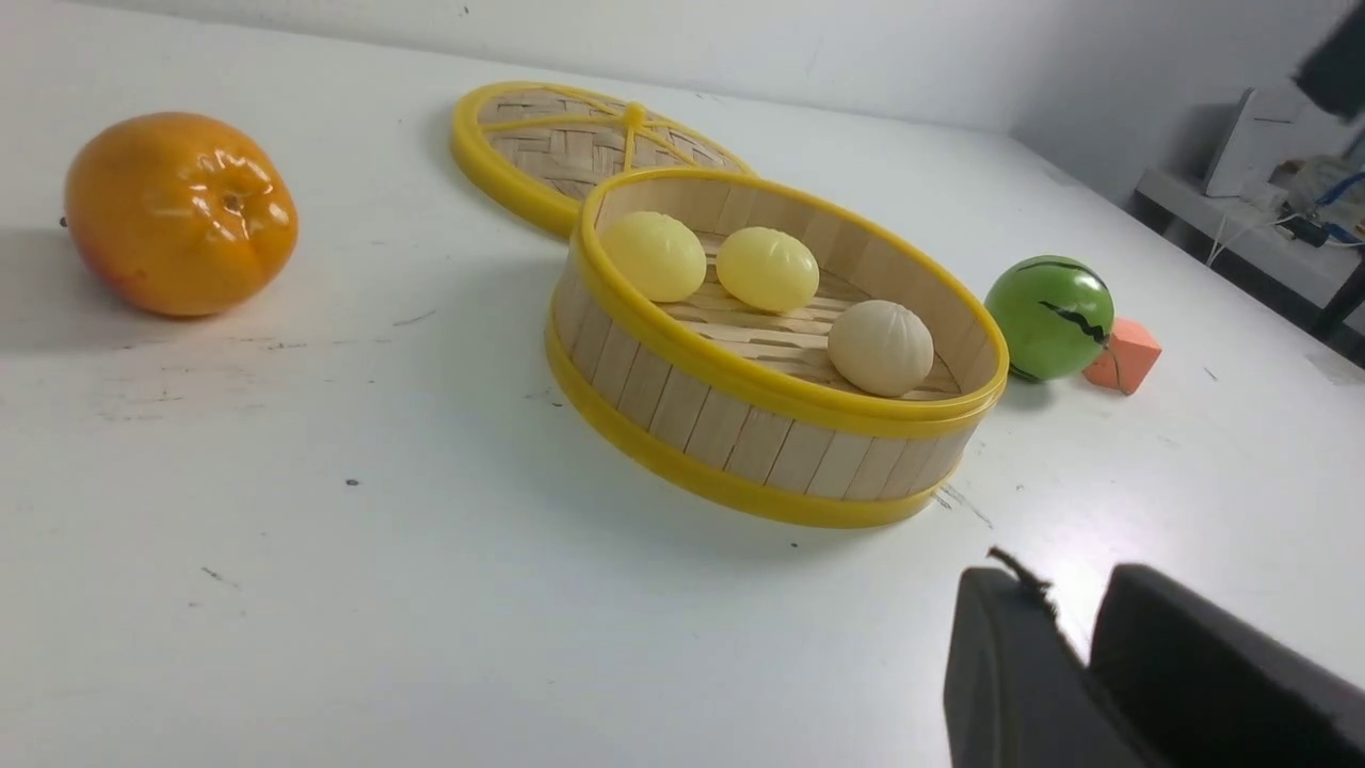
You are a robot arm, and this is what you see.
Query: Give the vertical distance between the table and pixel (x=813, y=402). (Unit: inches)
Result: 2.5
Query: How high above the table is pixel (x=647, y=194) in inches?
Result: 2.4
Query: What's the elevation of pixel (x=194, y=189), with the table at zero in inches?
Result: 2.5
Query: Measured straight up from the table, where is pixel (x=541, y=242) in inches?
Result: 0.0
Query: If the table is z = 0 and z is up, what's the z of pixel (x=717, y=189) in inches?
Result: 2.5
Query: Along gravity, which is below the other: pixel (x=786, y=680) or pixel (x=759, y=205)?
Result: pixel (x=786, y=680)
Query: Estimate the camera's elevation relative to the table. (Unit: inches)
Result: 9.9
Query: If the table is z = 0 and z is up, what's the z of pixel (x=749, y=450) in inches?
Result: 1.2
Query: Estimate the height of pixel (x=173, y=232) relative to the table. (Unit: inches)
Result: 2.0
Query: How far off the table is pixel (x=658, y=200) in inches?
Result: 2.2
